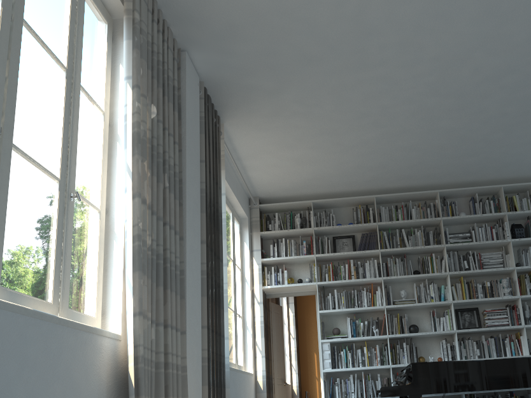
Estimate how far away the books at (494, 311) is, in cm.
720.5
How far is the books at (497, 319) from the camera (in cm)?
717.6
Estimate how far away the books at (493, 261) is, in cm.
737.9
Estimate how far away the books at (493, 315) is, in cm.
720.0
